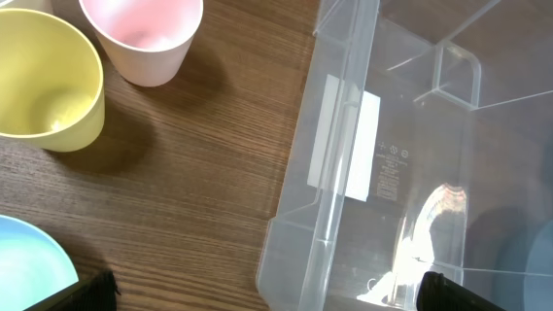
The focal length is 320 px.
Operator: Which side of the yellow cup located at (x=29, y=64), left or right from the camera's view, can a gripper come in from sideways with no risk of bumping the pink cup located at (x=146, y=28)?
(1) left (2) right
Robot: 1
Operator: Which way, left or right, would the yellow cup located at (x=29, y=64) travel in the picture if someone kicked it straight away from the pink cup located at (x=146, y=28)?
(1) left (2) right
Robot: 1
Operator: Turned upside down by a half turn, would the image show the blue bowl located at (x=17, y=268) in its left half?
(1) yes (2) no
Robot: 2
